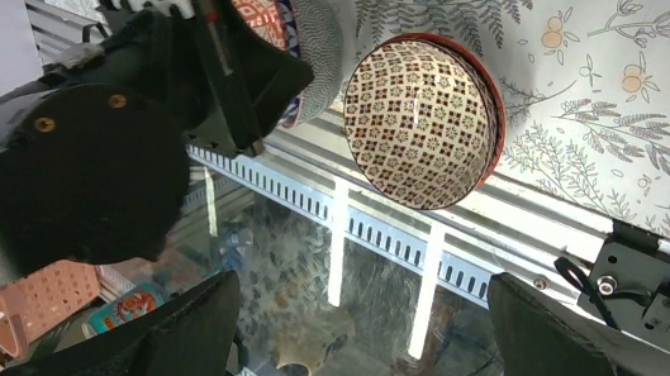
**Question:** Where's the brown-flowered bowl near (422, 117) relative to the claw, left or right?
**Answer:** right

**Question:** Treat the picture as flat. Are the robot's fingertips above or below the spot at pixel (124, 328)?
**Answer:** above

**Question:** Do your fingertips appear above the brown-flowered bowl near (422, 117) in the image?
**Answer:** no

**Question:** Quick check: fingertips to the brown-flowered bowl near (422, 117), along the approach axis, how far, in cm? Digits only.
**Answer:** 15.9

